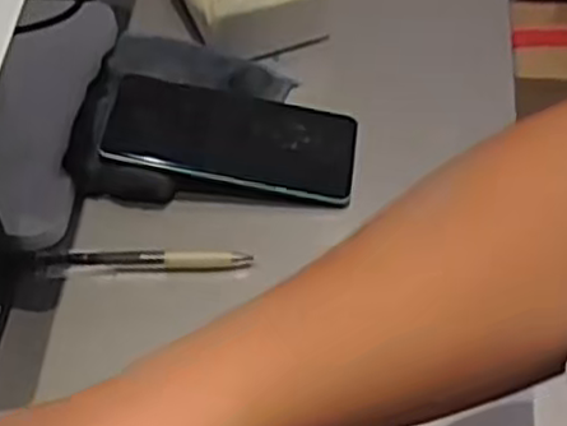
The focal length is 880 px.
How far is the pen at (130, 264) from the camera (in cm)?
54.4
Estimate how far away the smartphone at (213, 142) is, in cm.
57.3
